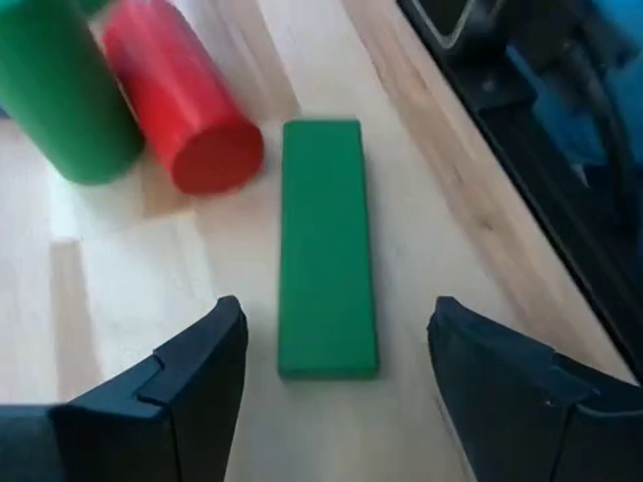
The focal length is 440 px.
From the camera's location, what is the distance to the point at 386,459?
0.332 feet

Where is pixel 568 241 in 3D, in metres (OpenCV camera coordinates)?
(0.072, 0.000, 0.130)

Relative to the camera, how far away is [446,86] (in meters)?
0.157

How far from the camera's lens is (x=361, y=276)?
0.107 m

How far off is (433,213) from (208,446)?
91 mm

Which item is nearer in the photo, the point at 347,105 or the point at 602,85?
the point at 602,85

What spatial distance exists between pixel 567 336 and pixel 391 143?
0.076 metres

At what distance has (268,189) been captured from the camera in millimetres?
134

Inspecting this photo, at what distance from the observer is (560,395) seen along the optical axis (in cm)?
6.2

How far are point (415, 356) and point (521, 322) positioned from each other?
0.031m

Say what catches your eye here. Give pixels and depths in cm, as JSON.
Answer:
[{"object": "red cylinder", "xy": [185, 99], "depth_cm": 11.3}, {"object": "flat green bar", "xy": [327, 248], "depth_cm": 11.0}, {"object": "green cylinder", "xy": [44, 81], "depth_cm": 9.7}]

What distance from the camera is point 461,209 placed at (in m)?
0.134

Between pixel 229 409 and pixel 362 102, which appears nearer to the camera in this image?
pixel 229 409

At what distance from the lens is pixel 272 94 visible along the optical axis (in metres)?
0.152

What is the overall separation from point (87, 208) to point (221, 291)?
0.051 metres

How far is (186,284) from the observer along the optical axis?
0.118 m

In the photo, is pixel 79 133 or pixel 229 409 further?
pixel 79 133

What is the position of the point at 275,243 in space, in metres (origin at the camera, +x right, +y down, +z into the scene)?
(-0.014, 0.001, 0.126)
